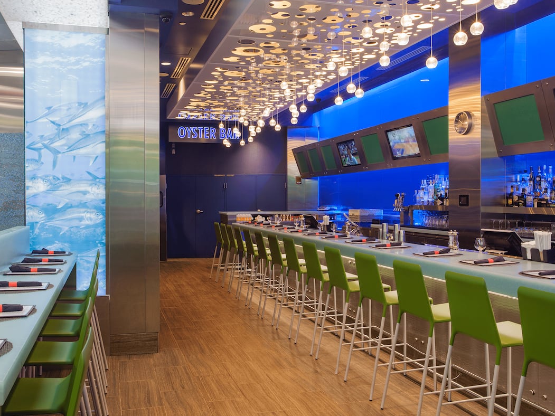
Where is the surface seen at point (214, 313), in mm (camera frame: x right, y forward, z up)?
(-830, 6889, -1374)

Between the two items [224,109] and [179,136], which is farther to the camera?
[179,136]

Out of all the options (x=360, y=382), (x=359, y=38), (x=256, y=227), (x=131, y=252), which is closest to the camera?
(x=360, y=382)

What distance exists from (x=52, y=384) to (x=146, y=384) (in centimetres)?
190

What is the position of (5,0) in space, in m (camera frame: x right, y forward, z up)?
(-2.32, 4.38, 1.77)

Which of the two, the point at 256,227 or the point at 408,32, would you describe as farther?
the point at 256,227

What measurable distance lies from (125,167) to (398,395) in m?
3.15

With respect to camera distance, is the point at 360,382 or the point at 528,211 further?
the point at 528,211

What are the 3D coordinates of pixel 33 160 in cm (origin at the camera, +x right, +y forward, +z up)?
(-235, 499, 46)

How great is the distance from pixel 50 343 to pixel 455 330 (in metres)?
2.33

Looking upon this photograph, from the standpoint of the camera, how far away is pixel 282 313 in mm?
6837

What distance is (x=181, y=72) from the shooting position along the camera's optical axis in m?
9.48

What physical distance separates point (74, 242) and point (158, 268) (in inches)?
34.2

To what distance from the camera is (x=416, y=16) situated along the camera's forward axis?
17.2 ft

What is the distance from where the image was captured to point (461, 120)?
6.61 meters

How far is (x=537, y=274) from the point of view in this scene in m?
3.32

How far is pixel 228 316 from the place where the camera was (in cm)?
671

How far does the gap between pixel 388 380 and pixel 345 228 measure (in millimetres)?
2925

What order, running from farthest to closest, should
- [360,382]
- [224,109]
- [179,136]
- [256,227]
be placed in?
[179,136] → [224,109] → [256,227] → [360,382]

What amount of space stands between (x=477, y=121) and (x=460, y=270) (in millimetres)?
3156

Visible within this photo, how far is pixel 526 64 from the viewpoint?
644cm

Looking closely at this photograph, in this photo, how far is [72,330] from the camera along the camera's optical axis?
10.8ft

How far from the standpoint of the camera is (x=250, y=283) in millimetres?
8434
